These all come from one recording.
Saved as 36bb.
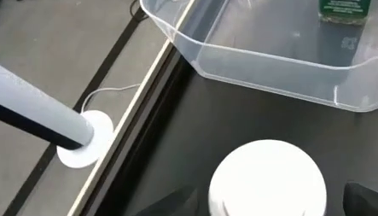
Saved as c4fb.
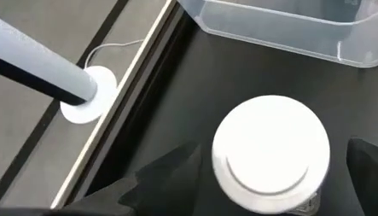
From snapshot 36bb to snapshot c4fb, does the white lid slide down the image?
no
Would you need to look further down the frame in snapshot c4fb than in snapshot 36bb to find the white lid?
no
